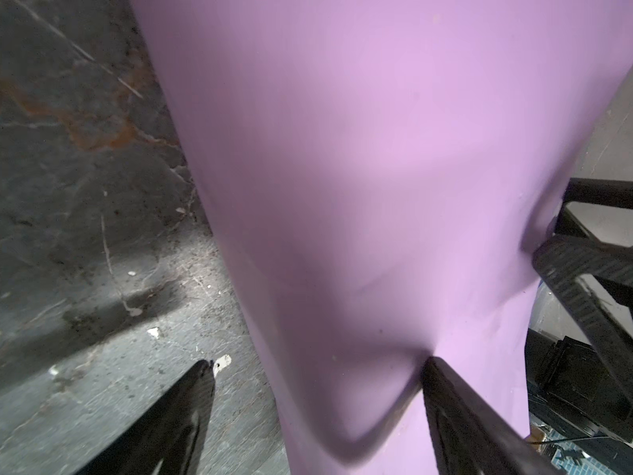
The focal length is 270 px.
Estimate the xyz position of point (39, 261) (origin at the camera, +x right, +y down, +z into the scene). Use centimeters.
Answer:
(-8.5, 0.7, 8.2)

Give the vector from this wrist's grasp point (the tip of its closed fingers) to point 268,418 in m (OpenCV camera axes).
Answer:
(-0.029, 0.057, 0.072)

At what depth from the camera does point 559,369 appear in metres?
0.339

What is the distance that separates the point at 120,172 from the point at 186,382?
0.214ft

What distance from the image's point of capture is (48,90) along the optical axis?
0.071m

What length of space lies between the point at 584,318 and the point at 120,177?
0.172 m

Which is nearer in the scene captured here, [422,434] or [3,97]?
[3,97]

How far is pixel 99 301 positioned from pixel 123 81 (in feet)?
0.228

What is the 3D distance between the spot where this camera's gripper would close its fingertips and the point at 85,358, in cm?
8.4

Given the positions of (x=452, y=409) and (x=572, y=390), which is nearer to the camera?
(x=452, y=409)

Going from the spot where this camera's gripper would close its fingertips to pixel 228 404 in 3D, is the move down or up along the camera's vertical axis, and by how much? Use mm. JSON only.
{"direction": "down", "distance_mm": 36}

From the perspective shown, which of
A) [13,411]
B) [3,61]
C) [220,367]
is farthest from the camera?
[220,367]

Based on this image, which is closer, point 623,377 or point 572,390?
point 623,377

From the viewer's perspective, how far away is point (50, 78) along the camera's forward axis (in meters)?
0.071

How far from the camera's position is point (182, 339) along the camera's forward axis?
0.118 m

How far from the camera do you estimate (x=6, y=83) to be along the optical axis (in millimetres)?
67

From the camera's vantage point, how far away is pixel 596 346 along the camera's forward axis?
0.102 metres

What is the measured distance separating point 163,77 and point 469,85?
8.7 centimetres

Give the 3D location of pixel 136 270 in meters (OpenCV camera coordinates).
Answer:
(-0.066, 0.011, 0.098)

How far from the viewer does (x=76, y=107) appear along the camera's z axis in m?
0.075

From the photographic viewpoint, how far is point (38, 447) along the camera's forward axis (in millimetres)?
99

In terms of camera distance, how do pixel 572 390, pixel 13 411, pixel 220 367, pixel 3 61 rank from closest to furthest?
pixel 3 61 → pixel 13 411 → pixel 220 367 → pixel 572 390

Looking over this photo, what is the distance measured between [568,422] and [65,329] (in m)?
0.491

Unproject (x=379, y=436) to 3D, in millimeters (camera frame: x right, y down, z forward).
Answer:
(23, 68, 100)

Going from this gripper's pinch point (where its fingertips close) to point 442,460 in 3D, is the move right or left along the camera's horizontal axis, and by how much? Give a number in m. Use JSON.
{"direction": "right", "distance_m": 0.038}

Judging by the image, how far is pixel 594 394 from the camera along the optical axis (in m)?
0.302
